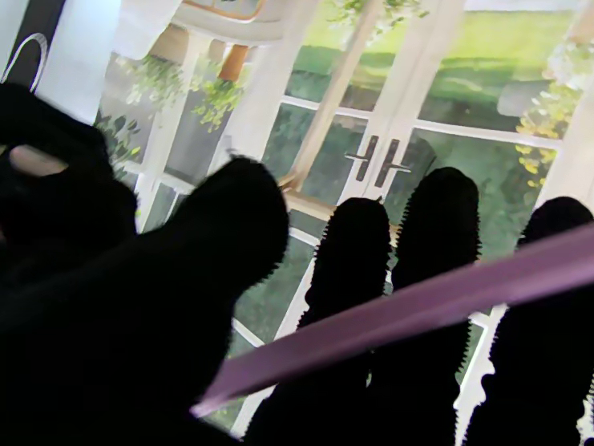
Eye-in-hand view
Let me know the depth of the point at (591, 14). ~47.7 cm
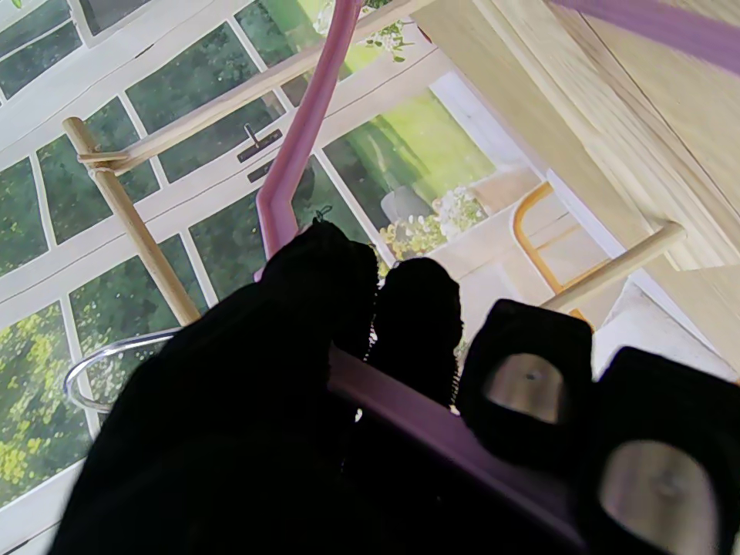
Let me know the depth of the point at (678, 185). ~28.2 cm
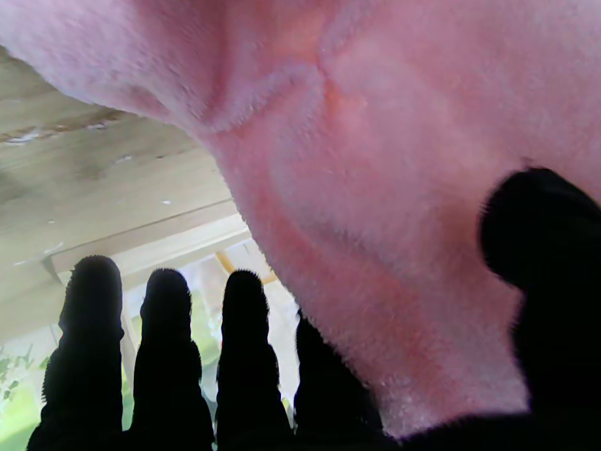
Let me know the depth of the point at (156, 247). ~29.7 cm
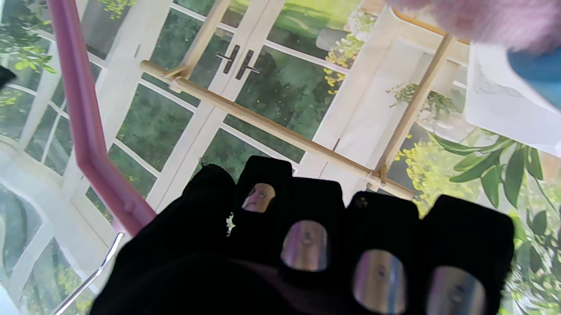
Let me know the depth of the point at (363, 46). ~48.0 cm
